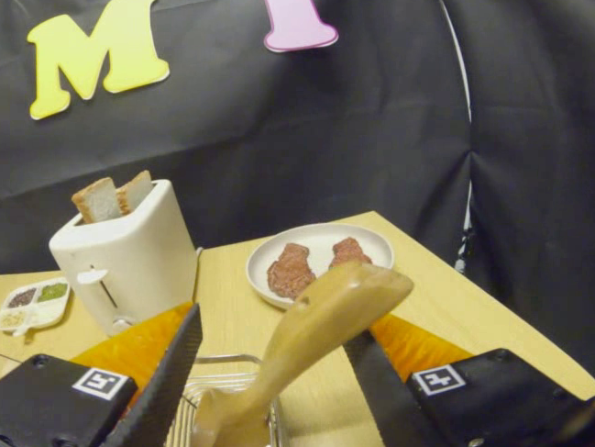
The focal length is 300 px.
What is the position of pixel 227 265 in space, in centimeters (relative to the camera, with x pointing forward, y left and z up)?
(44.6, 10.7, -7.6)

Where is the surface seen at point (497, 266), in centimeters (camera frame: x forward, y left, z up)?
(70.8, -58.4, -15.8)

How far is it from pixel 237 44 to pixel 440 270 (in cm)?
59.0

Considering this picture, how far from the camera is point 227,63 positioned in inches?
19.65

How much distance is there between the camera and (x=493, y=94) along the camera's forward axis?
1.795 ft

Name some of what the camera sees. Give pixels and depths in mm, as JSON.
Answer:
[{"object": "wooden spoon", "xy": [305, 332], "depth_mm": 102}]

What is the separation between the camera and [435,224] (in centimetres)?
75.8

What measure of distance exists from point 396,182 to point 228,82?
459mm

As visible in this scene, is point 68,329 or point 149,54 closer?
point 68,329

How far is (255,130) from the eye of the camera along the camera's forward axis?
557 millimetres

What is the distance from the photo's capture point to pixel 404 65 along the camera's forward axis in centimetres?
57.8

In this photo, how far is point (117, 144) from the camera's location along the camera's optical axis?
499mm

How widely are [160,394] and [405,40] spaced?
0.802 metres

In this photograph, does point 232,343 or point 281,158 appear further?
point 281,158

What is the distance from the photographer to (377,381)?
0.310 ft

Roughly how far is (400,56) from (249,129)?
1.379 ft

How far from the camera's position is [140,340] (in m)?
0.102

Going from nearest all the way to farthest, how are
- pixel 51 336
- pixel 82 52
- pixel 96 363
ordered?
pixel 96 363, pixel 51 336, pixel 82 52
